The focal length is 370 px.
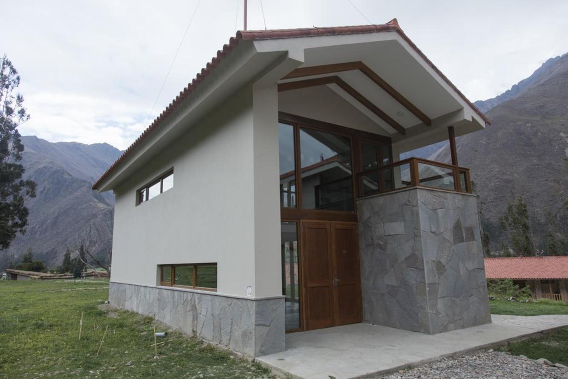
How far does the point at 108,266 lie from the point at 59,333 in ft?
110

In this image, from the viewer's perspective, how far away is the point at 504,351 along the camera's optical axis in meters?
6.05

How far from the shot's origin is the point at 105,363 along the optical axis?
233 inches

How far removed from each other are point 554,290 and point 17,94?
54.8 meters

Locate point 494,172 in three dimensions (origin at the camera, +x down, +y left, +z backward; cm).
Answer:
(-296, -3769, -6700)

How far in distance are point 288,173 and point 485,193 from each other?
214 ft

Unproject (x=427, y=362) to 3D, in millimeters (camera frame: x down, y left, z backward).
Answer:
(2458, -2041, -5316)

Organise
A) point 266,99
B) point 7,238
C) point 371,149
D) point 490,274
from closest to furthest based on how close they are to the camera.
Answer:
point 266,99
point 371,149
point 490,274
point 7,238

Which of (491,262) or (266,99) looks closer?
(266,99)

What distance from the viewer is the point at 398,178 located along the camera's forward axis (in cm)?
842

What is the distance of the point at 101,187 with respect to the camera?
1478cm

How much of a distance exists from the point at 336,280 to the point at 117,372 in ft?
14.7

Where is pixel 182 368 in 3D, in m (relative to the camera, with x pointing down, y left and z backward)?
(2.58, 1.46, -5.39)

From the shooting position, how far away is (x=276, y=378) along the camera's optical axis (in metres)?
4.81

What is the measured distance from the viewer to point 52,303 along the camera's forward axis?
13812 mm

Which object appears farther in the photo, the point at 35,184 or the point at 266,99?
the point at 35,184

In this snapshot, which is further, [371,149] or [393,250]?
[371,149]

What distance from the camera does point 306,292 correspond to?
7539 mm

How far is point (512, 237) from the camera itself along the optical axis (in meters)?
44.8

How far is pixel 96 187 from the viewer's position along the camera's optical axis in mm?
15023

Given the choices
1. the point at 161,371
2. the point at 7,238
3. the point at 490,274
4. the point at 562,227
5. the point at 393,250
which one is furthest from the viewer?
the point at 562,227

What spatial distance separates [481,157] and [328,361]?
7756cm

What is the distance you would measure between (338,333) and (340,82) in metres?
5.42
